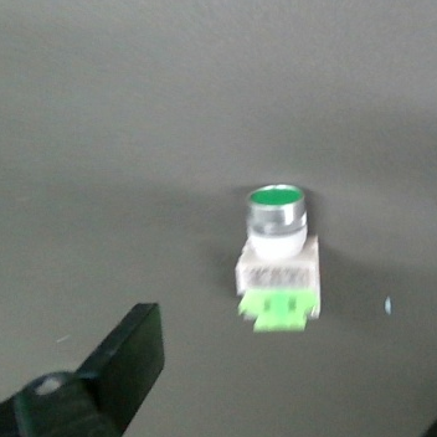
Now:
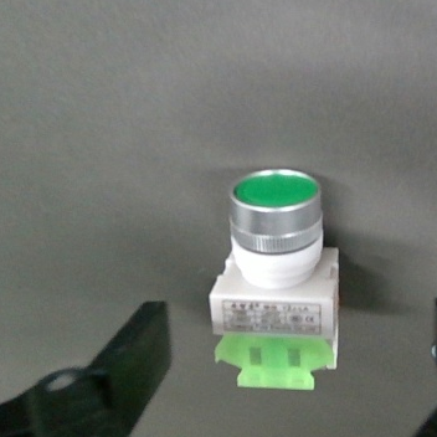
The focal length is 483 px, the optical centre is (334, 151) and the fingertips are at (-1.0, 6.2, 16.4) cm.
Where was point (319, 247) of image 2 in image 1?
[305, 234]
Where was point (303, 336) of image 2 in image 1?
[297, 290]
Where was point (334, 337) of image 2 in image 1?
[317, 289]
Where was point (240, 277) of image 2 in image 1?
[254, 255]
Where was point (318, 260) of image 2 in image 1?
[304, 242]
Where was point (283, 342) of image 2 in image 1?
[285, 295]
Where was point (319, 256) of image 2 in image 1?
[305, 239]
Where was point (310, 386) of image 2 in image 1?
[302, 326]
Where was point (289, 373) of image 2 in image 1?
[289, 316]
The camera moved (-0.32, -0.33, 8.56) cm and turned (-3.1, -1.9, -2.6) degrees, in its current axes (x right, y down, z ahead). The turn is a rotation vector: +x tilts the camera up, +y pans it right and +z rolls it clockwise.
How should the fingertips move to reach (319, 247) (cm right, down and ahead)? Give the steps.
Same point in image 1: (305, 234)
Lens distortion: small
Without the rotation = (305, 234) rotated by (3.1, 1.9, 2.6) degrees = (318, 206)
Shift in y = 206 - 247 = -41 px
Pixels from centre = 206 - 151 = 55 px
Depth = (focal length · move down - pixels from centre · move ahead) / shift = (483 · (-0.33) - 55 · 8.56) / (-41) = (-159.39 - 470.8) / (-41) = -630.19 / (-41) = 15.4 cm
Right of the camera = (x - centre x) · depth / focal length = (319 - 334) · 15.4 / 483 = -0.5 cm
Down from the camera = (y - centre y) · depth / focal length = (247 - 151) · 15.4 / 483 = 3.1 cm
Offset = (right, down, depth) - fingertips = (-0.5, 3.1, 15.4) - (-1.0, 6.2, 16.4) = (0.5, -3.1, -1.0) cm
If I closed now, would that point be between the fingertips? no
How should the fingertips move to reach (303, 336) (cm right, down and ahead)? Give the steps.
Same point in image 1: (297, 290)
Lens distortion: small
Without the rotation = (297, 290) rotated by (3.1, 1.9, 2.6) degrees = (308, 260)
Shift in y = 260 - 336 = -76 px
Pixels from centre = 260 - 151 = 109 px
Depth = (focal length · move down - pixels from centre · move ahead) / shift = (483 · (-0.33) - 109 · 8.56) / (-76) = (-159.39 - 933.04) / (-76) = -1092.43 / (-76) = 14.4 cm
Right of the camera = (x - centre x) · depth / focal length = (303 - 334) · 14.4 / 483 = -0.9 cm
Down from the camera = (y - centre y) · depth / focal length = (336 - 151) · 14.4 / 483 = 5.5 cm
Offset = (right, down, depth) - fingertips = (-0.9, 5.5, 14.4) - (-1.0, 6.2, 16.4) = (0.1, -0.7, -2.0) cm
If I closed now, would that point be between the fingertips? yes
